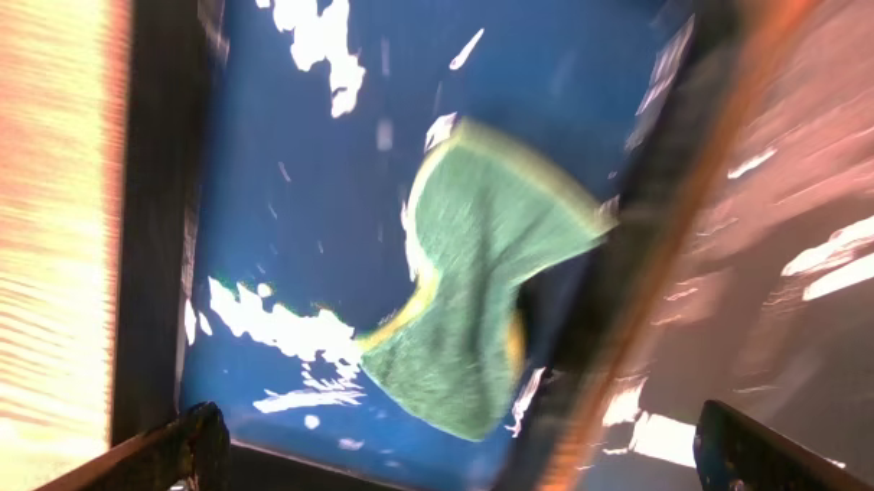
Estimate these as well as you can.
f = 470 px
Determine if the end effector, advanced 200mm along its pointing direction, would still be short of the small black-rimmed tray at pixel (289, 172). Nope.
The small black-rimmed tray at pixel (289, 172) left of the gripper? Yep.
Up or down, in the image from the gripper's camera, to point the fingers at the small black-rimmed tray at pixel (289, 172)? Reply in plain English. It's up.
